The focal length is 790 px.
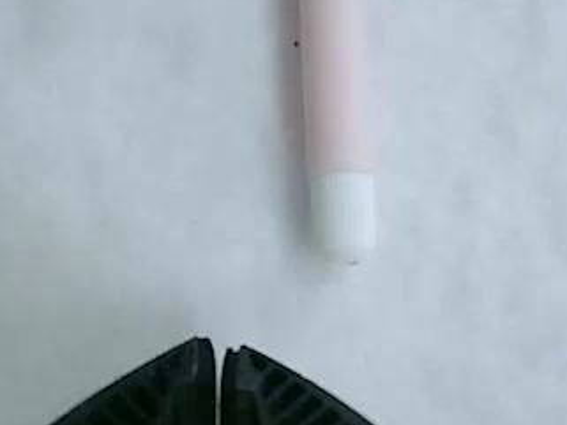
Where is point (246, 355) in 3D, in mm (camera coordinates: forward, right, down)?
(127, -6, 23)

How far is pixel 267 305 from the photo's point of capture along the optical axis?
5.95 inches

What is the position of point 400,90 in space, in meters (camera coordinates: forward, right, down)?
(0.166, 0.024, -0.025)

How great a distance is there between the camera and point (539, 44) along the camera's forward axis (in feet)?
0.56

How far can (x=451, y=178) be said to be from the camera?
0.17 m

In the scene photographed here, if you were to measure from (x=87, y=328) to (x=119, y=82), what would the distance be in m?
0.05

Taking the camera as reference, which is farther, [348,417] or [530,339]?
[530,339]

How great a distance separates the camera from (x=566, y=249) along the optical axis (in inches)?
6.50

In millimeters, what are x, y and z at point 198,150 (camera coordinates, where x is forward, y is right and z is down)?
(154, -16, -12)

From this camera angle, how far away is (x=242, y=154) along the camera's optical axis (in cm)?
15.5

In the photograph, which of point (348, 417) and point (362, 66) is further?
point (362, 66)

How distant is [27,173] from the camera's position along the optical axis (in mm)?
152

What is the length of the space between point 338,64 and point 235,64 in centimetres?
2.0

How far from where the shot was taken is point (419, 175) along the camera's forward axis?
164 millimetres

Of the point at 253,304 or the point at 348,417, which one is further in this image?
the point at 253,304

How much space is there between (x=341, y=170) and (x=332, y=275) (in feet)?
0.07

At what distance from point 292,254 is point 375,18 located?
2.11 inches

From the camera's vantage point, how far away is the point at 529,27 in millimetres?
172

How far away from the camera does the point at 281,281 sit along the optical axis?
152mm

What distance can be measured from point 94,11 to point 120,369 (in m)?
0.07

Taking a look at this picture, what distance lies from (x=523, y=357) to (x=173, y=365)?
0.238 ft
